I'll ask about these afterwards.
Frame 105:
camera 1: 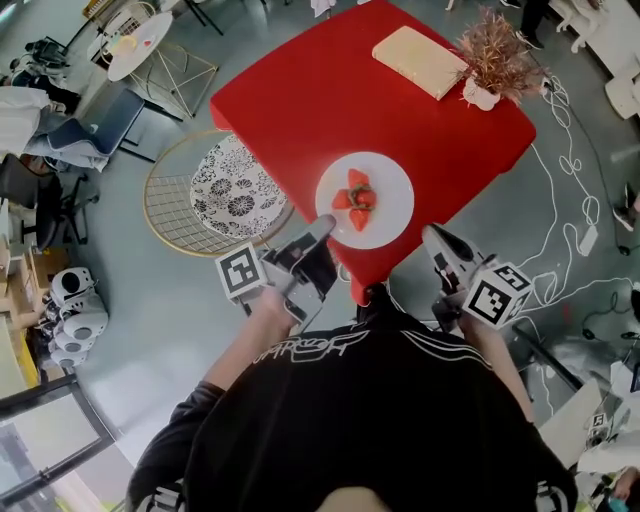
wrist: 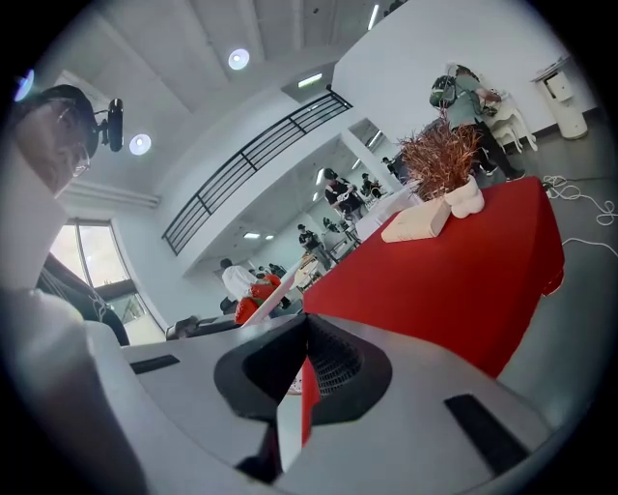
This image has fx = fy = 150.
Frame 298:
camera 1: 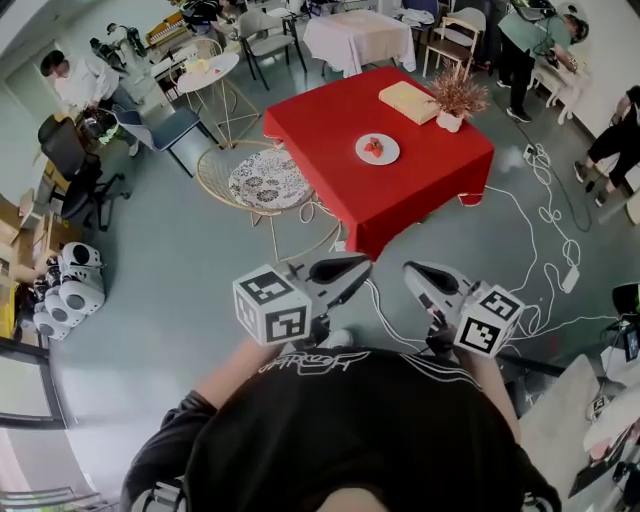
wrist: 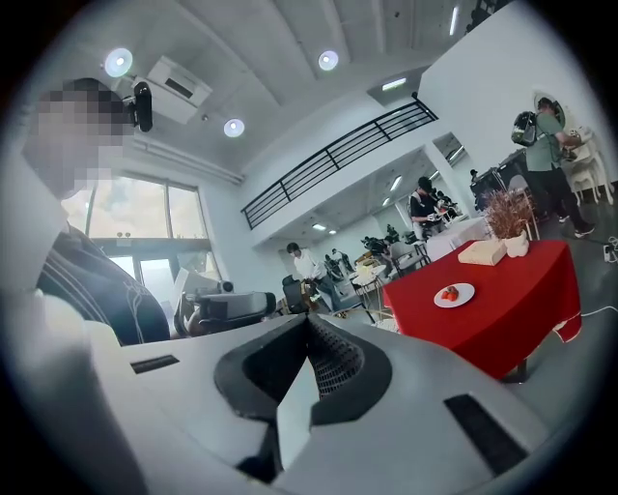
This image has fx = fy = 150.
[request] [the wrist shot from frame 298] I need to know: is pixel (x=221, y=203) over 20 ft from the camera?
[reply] no
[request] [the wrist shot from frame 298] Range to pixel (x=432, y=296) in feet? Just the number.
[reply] 1.5
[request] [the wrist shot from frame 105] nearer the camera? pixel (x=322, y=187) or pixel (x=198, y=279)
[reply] pixel (x=198, y=279)
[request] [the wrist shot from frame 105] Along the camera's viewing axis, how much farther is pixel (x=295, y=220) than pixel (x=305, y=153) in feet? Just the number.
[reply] 6.8
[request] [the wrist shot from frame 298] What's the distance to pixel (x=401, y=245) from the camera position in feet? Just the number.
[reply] 7.7
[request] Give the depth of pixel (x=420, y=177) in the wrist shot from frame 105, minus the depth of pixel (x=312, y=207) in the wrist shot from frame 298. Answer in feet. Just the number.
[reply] -10.1
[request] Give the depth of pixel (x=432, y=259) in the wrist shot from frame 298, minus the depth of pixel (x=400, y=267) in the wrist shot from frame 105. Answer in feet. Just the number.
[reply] 4.4
